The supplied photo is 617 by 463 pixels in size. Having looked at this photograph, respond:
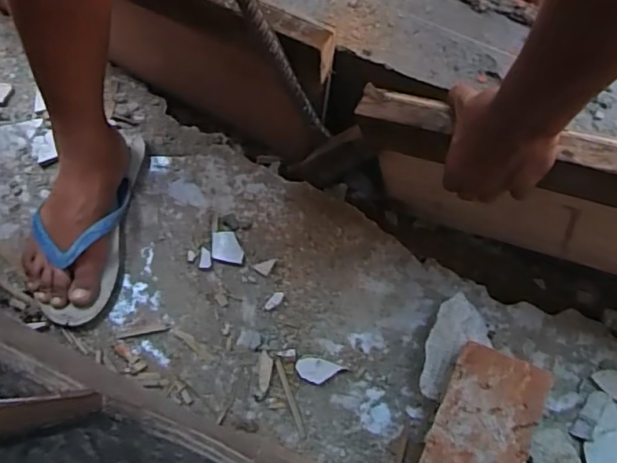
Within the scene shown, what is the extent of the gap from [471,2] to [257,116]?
0.981 ft

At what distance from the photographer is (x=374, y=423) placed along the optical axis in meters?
0.607

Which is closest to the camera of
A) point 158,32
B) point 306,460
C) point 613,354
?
point 306,460

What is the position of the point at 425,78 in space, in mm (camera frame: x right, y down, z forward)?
(121, -159, 563)

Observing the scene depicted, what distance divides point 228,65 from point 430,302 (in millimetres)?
392

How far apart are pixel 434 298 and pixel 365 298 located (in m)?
0.084

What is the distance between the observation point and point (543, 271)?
734 millimetres

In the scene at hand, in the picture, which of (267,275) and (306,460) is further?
(267,275)

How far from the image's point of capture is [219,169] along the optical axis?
0.728 metres

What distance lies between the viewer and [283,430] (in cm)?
60.0

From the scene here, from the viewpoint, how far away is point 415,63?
57.0 cm

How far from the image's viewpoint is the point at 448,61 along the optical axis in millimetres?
572

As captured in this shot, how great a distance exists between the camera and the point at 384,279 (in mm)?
675

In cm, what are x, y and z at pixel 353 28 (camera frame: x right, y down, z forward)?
(4.9, -22.0, 58.8)

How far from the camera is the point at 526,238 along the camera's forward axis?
65.5 cm

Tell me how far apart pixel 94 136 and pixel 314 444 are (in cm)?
42.1

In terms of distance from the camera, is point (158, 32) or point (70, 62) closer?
point (70, 62)

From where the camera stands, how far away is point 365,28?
0.590 meters

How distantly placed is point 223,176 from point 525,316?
423 mm

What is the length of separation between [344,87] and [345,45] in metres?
0.044

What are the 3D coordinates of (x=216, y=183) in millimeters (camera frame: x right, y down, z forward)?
(-123, -63, 720)

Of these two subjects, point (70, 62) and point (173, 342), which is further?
point (173, 342)

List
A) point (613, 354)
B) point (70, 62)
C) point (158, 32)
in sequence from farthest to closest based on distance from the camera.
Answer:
point (158, 32) > point (613, 354) > point (70, 62)
